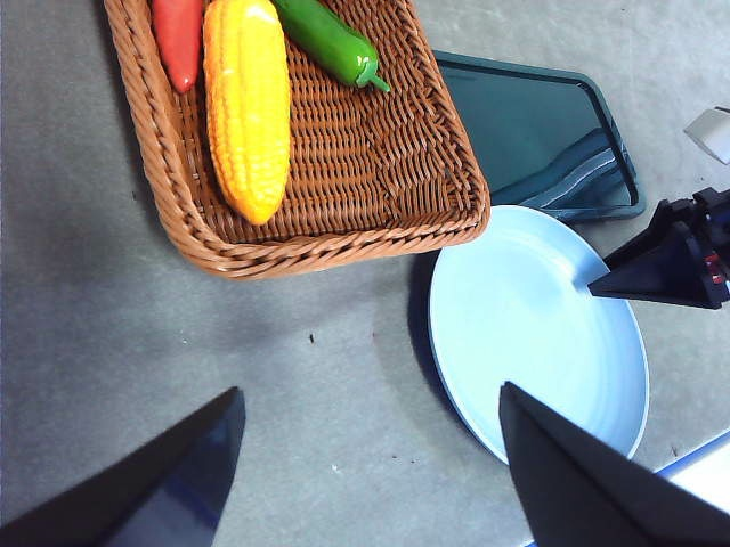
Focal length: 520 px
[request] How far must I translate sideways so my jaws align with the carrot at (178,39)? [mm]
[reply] Left: 110 millimetres
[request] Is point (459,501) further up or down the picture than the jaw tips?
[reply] Down
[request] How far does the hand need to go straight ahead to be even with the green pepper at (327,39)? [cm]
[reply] 26.9 centimetres
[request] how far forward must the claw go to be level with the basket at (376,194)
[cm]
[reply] 24.4 centimetres
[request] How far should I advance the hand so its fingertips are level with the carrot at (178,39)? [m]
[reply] 0.213 metres
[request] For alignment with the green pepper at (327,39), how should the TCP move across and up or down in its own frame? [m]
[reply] Left: 0.031 metres, up: 0.096 metres
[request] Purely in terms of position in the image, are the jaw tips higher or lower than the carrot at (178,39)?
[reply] Lower
